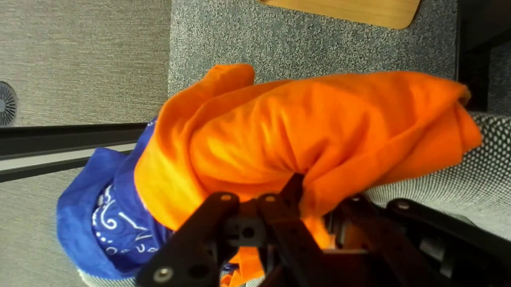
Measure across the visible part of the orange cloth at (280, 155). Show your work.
Real span ≈ 15.5 cm
Opposite edges: (145, 149), (456, 163)
Apparent span = √((456 - 145)² + (163 - 149)²) = 311 px
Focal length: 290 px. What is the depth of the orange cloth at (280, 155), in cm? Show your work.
Distance from the camera = focal length · real span / apparent span = 290 · 15.5 / 311 = 14.5 cm
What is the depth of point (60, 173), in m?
1.309
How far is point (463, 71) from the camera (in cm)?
75.5
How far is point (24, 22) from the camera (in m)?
1.285
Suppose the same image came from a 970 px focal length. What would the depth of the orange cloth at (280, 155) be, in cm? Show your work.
Distance from the camera = focal length · real span / apparent span = 970 · 15.5 / 311 = 48.3 cm
